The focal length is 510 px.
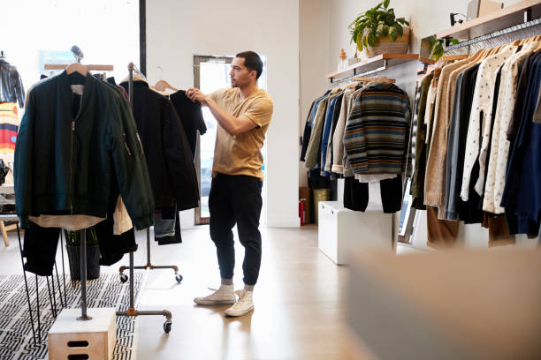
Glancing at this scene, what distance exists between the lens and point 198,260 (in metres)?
4.61

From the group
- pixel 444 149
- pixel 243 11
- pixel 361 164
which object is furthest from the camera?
pixel 243 11

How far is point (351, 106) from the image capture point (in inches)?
167

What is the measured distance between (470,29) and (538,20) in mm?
583

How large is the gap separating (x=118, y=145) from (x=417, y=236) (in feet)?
8.07

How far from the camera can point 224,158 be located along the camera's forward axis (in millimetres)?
3146

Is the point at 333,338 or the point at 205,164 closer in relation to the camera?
the point at 333,338

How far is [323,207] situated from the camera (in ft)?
16.0

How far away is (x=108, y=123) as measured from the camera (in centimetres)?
236

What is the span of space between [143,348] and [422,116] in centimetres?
203

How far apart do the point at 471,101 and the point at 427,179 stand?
50 centimetres

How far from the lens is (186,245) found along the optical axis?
528 cm

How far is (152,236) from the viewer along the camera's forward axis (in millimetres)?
5809

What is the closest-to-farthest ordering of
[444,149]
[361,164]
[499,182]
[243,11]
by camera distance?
[499,182]
[444,149]
[361,164]
[243,11]

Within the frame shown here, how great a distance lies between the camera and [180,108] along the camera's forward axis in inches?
124

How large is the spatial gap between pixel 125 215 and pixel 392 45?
2.86m

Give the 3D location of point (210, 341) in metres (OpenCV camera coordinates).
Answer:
(-0.32, 0.87, 2.75)

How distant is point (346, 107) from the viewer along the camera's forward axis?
4336 mm

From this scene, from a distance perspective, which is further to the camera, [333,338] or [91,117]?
[333,338]

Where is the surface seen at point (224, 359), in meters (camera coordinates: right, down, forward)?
(-0.22, 0.88, 2.53)

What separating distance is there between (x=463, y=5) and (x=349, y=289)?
129 inches

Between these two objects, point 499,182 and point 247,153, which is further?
point 247,153

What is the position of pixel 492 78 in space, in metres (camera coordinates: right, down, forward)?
(1.04, -0.48, 2.41)
